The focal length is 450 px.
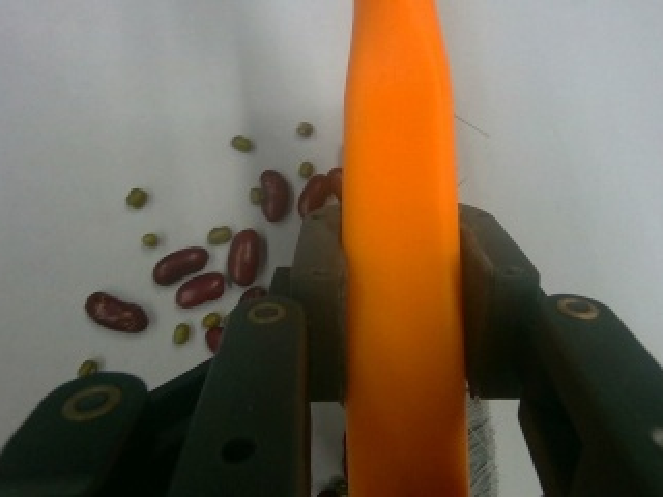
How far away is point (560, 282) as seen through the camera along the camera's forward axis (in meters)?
0.154

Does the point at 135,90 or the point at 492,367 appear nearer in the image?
the point at 492,367

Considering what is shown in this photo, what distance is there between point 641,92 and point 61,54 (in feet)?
0.693

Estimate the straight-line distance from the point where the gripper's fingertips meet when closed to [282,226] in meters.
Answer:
0.041

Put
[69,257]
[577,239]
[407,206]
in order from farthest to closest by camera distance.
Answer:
[577,239] > [69,257] > [407,206]

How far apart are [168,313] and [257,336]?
67mm

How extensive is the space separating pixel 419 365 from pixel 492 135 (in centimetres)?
11.1

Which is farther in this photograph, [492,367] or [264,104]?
[264,104]

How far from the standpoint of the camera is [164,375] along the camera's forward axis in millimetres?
122

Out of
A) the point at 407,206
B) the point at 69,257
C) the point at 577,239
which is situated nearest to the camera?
the point at 407,206

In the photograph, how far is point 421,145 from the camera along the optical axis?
0.075m

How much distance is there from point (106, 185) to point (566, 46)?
17.5 centimetres

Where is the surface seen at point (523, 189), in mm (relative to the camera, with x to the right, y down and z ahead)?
(69, -21, 157)

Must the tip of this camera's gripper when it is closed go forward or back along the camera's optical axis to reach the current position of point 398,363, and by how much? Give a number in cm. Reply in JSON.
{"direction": "back", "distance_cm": 3.5}

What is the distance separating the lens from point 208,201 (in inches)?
5.22

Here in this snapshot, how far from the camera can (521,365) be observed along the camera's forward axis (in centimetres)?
7.6

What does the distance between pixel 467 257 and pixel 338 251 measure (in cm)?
2.3

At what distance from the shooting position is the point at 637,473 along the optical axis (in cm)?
4.2

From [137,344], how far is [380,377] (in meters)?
0.074

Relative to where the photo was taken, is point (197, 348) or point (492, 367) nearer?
point (492, 367)

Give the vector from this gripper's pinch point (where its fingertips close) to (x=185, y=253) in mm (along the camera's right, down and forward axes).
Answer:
(-56, -5, 15)

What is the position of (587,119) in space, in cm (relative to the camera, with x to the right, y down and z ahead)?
(10.1, -5.1, 17.0)

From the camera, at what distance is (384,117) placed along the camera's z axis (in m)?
0.075

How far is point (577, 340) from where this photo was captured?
0.203ft

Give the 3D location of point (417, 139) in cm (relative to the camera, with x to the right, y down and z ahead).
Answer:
(1.5, -1.8, 7.5)

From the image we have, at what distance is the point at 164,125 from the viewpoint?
134 mm

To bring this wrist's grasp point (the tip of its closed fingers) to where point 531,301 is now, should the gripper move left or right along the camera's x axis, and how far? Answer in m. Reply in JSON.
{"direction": "right", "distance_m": 0.017}
